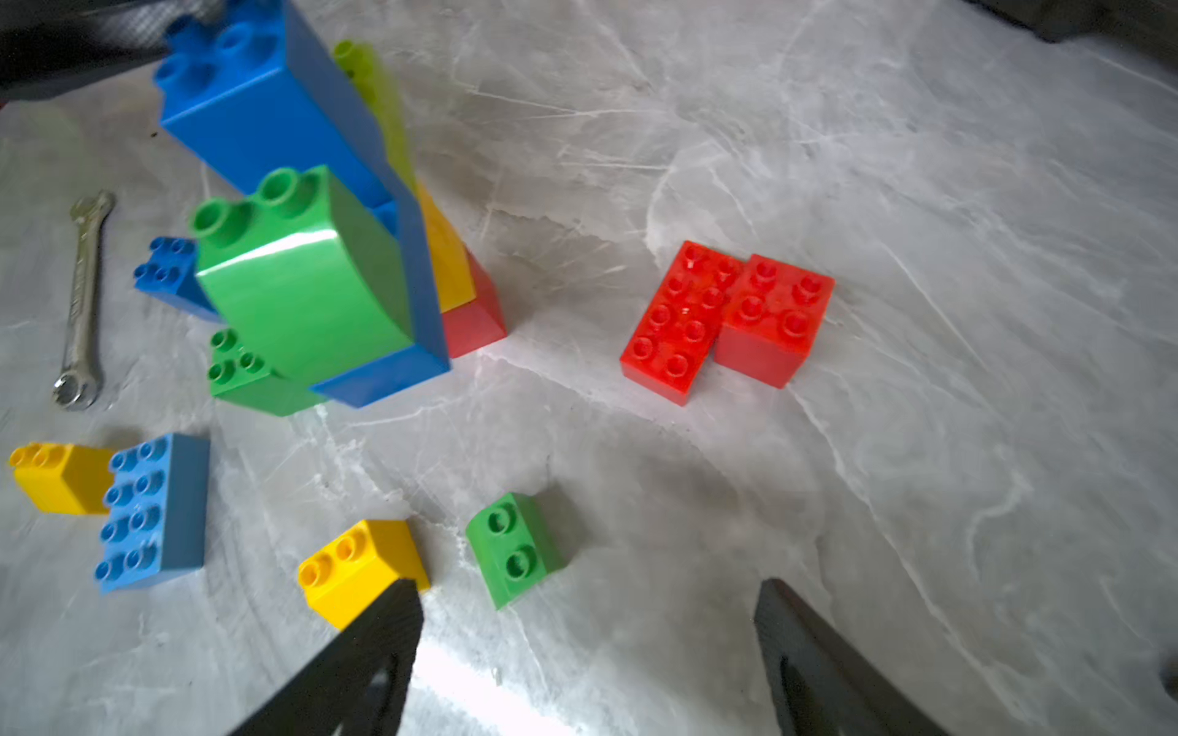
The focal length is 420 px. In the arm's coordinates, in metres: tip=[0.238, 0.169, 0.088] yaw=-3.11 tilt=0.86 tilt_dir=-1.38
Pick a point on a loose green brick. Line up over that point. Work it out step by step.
Loose green brick: pixel (513, 548)
Spot straight below the gripper: (625, 579)
Gap right in the image ≈ -0.038 m
Gap up in the image ≈ 0.010 m
Image right, in the arm's axes = (cos(yaw), sin(yaw)) = (cos(-3.11), sin(-3.11)) = (-1.000, -0.032)
Image up, in the arm's axes = (-sin(yaw), cos(yaw)) = (0.032, -1.000)
Move = gap right × image right + gap up × image up = -0.038 × (-1.000, -0.032) + 0.010 × (0.032, -1.000) = (0.038, -0.009) m
Goal = tip + move = (0.238, 0.169) + (0.038, -0.009) = (0.276, 0.160) m
Distance to move = √(0.038² + (-0.009)²) = 0.039 m
Lined up already (within 0.02 m)? 0.039 ≥ 0.02, so no
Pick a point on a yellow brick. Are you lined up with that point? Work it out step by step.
Yellow brick: pixel (356, 568)
Spot straight below the gripper: (625, 579)
Gap right in the image ≈ -0.101 m
Gap up in the image ≈ 0.003 m
Image right, in the arm's axes = (cos(yaw), sin(yaw)) = (cos(-3.11), sin(-3.11)) = (-1.000, -0.032)
Image up, in the arm's axes = (-sin(yaw), cos(yaw)) = (0.032, -1.000)
Move = gap right × image right + gap up × image up = -0.101 × (-1.000, -0.032) + 0.003 × (0.032, -1.000) = (0.101, 0.000) m
Goal = tip + move = (0.238, 0.169) + (0.101, 0.000) = (0.339, 0.169) m
Distance to move = √(0.101² + 0.000²) = 0.101 m
Lined up (within 0.02 m)? 0.101 ≥ 0.02, so no
